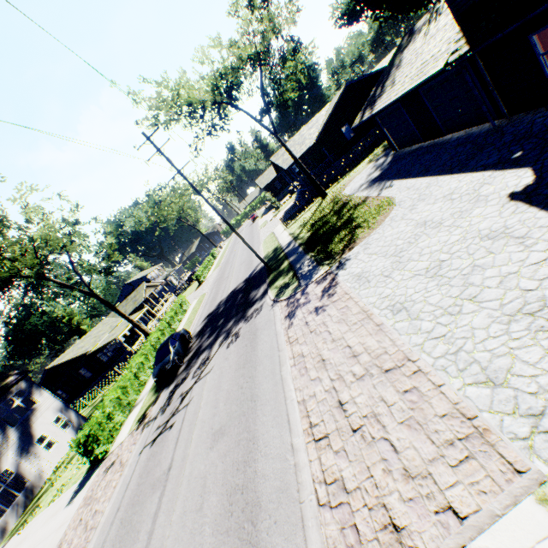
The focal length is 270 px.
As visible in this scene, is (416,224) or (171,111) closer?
(416,224)

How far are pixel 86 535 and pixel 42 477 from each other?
15.7m

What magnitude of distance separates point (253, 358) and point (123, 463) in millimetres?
8140

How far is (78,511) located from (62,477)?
8.45m

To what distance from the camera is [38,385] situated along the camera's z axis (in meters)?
24.5

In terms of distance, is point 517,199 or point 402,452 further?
point 517,199

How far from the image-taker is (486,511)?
3488 millimetres

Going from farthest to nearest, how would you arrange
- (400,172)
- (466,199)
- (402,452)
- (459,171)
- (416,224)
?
(400,172) > (459,171) > (416,224) > (466,199) > (402,452)

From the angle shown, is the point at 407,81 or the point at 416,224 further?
the point at 407,81

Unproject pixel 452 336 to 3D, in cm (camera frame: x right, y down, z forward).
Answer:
(378, 132, 580)

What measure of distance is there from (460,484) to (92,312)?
280ft

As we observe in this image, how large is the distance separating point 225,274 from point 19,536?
25726 millimetres

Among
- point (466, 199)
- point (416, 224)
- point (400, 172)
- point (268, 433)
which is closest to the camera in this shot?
point (268, 433)

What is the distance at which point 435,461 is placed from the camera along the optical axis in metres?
4.31

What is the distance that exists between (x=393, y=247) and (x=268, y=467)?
322 inches

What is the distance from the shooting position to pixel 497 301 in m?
5.68

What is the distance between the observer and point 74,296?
246 ft

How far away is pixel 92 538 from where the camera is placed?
32.0 ft

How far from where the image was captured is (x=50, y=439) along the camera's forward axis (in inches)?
893

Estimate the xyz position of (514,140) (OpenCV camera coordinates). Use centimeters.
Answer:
(876, -486, 999)

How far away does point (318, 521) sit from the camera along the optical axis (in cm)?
487

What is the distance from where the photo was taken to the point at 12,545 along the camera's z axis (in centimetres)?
1513

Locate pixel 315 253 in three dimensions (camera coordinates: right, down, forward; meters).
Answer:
(2.43, -1.23, 16.05)
